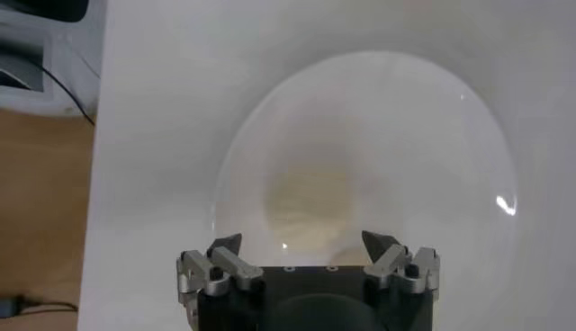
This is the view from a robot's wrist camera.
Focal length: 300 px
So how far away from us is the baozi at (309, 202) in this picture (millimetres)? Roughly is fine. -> 285 mm
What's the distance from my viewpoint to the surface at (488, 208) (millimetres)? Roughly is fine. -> 311 mm
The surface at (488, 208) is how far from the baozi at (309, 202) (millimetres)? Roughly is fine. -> 194 mm
